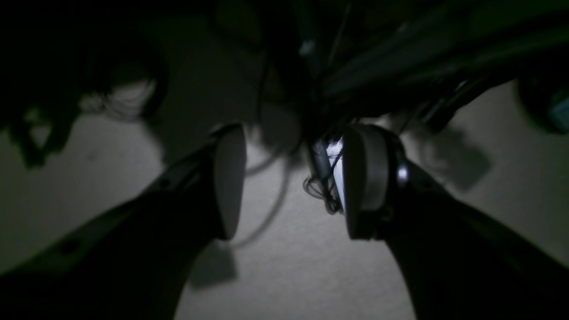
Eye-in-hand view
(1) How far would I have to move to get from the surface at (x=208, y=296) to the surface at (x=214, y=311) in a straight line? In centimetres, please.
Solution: 1.5 centimetres
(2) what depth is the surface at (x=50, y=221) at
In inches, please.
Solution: 9.2 inches
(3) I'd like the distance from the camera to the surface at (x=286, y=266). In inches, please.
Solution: 9.5 inches
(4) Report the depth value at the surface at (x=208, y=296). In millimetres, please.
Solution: 241 millimetres
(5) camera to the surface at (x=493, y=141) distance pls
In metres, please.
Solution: 0.234 metres
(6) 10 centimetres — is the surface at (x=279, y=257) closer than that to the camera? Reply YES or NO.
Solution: NO
